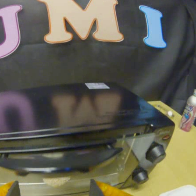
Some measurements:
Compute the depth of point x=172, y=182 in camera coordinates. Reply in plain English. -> The distance between the lens and point x=172, y=182 is 27.9 cm.
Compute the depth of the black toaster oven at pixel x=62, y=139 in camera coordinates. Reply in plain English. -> The distance between the lens and the black toaster oven at pixel x=62, y=139 is 14.4 cm.
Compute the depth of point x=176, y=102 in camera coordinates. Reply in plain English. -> The distance between the lens and point x=176, y=102 is 92.6 cm.
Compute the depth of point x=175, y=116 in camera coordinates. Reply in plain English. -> The distance between the lens and point x=175, y=116 is 65.2 cm.
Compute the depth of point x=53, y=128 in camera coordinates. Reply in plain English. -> The distance between the lens and point x=53, y=128 is 15.0 cm.
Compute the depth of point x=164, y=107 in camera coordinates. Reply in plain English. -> The distance between the lens and point x=164, y=107 is 75.9 cm.
